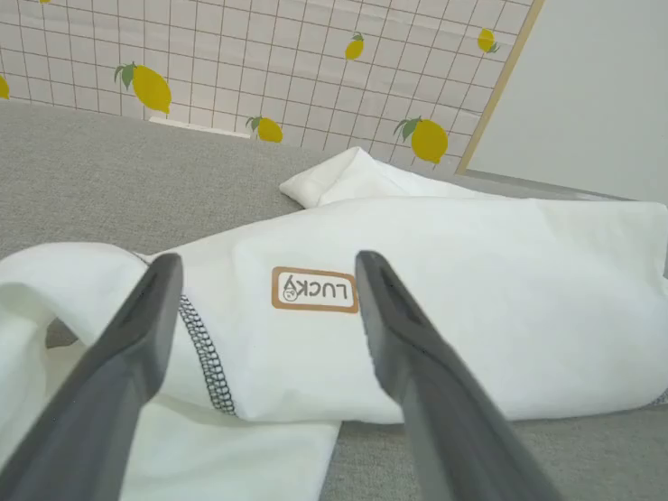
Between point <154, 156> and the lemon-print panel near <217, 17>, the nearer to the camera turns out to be point <154, 156>.
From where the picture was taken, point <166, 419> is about 0.182 meters away.
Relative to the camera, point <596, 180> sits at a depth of 1.266 meters.
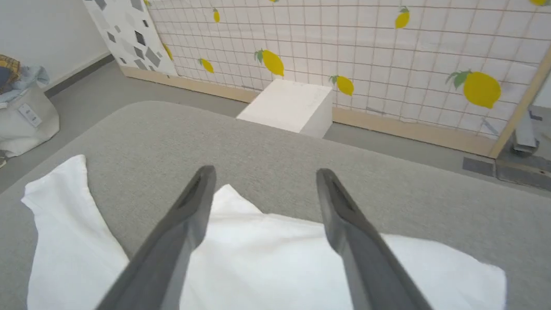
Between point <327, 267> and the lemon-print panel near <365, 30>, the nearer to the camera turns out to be point <327, 267>.
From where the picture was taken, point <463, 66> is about 0.621 meters away.
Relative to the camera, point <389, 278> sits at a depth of 0.066 meters.
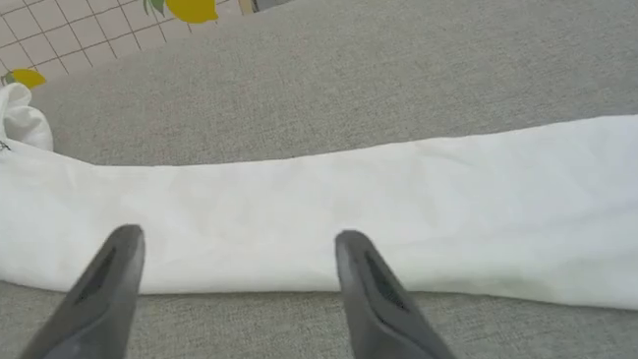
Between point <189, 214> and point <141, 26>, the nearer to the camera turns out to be point <189, 214>.
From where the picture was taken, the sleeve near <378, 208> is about 0.196 meters away.
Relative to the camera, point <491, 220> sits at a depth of 0.186 meters.
